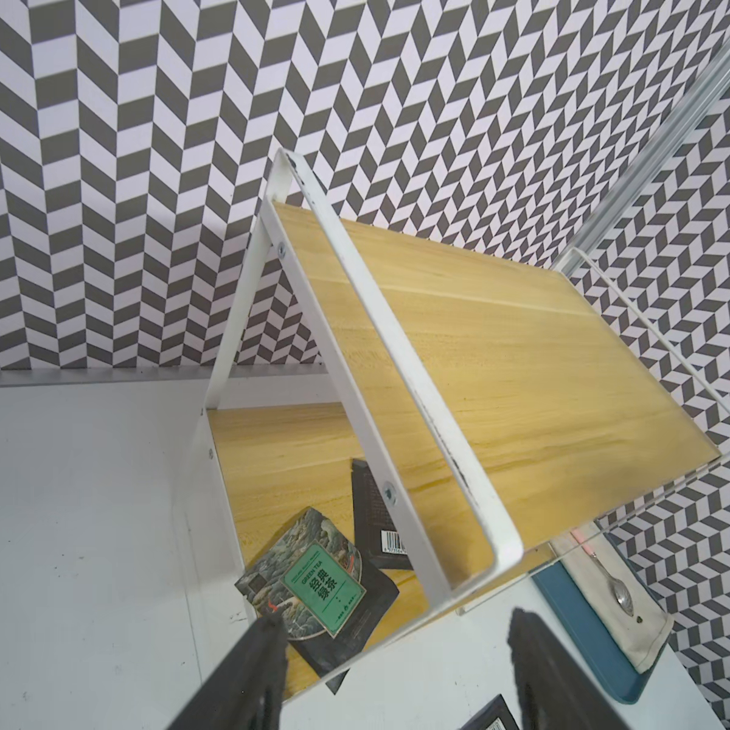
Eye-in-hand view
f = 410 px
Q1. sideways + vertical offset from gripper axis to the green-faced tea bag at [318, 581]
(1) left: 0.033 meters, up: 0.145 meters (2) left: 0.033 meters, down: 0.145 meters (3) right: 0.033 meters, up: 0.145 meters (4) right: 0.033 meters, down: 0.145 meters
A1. (2) left: 0.033 meters, down: 0.145 meters

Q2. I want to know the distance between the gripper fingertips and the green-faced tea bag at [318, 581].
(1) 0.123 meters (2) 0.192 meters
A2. (2) 0.192 meters

